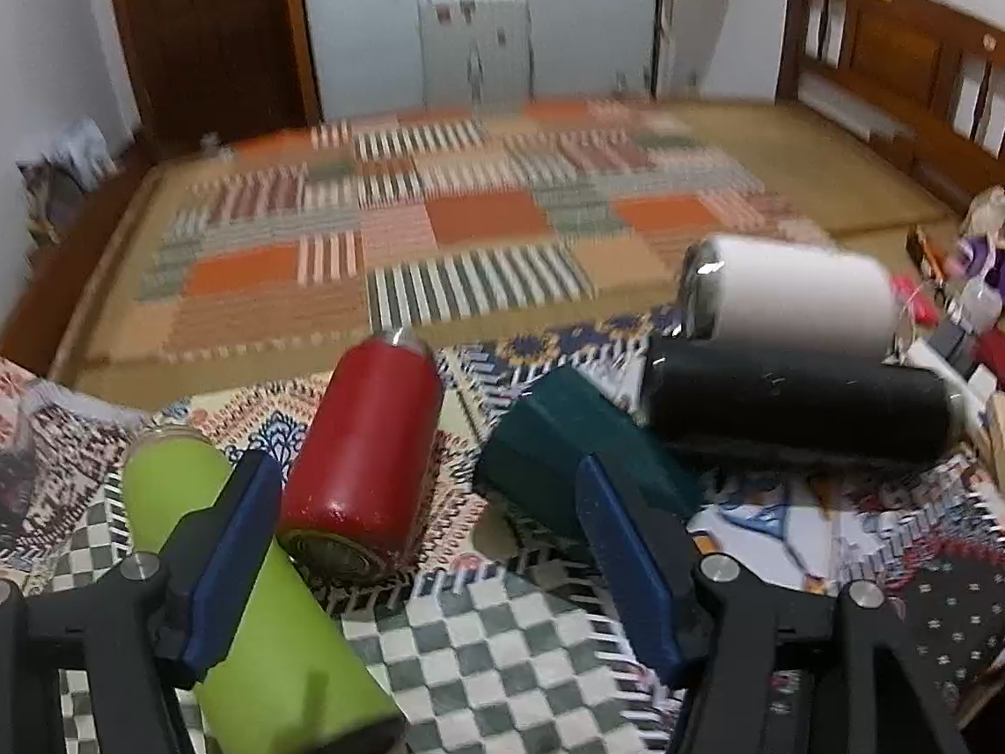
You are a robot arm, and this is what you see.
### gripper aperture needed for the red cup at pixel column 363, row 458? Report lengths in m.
0.060 m

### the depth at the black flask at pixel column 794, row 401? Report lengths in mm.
210 mm

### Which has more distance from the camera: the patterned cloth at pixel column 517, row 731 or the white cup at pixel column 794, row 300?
The white cup

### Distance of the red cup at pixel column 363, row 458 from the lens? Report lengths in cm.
21.9 cm

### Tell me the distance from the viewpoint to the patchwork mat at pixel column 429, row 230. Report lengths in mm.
828 mm

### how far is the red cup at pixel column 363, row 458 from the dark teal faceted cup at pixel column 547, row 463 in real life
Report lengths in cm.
7.6 cm

